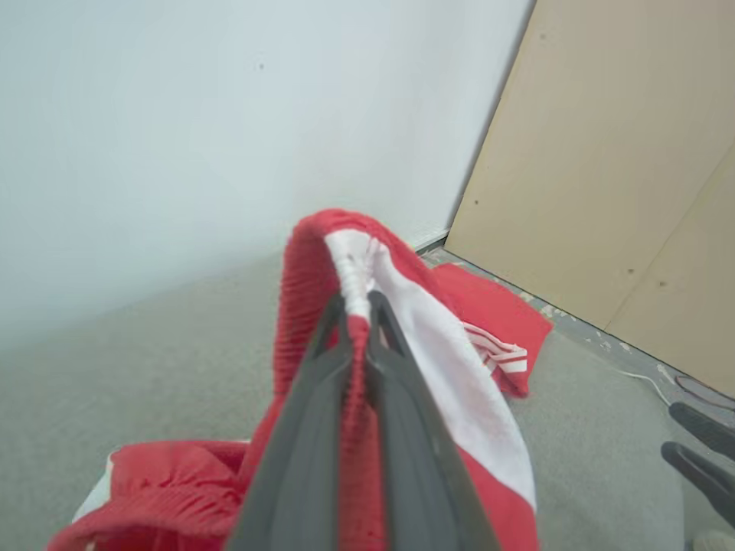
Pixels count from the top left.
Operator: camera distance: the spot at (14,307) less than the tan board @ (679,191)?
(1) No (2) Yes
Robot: 2
